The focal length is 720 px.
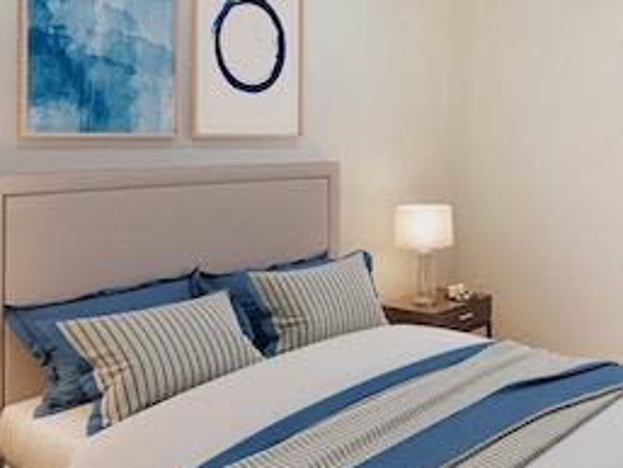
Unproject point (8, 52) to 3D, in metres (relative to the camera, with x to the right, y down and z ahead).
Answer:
(-1.07, -0.67, 2.81)

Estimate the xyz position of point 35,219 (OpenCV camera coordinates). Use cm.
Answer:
(-95, -6, 278)

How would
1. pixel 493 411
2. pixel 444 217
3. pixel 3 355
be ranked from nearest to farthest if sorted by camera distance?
1. pixel 493 411
2. pixel 3 355
3. pixel 444 217

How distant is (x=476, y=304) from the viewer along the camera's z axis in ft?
13.3

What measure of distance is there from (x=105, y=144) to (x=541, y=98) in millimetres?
2497

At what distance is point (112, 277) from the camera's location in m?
2.97

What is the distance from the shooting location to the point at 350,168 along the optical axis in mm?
3976

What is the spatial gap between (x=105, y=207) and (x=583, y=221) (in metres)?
2.62

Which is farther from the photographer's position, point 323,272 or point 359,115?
point 359,115

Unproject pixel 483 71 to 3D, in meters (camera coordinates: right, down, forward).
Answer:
(1.11, -1.05, 4.44)

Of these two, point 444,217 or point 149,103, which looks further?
point 444,217

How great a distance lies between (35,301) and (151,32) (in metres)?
1.16

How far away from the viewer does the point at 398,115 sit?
13.8ft

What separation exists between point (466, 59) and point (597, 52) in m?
0.91

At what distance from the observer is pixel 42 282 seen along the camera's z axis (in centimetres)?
281

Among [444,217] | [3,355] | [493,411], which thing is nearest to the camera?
[493,411]

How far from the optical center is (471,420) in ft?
6.98

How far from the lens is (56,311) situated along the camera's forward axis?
2.72m

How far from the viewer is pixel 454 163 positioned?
4.63 meters

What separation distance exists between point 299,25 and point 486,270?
1.97m

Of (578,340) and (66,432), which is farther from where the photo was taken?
(578,340)

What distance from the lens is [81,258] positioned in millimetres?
2894

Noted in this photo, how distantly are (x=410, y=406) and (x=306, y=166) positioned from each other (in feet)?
5.44
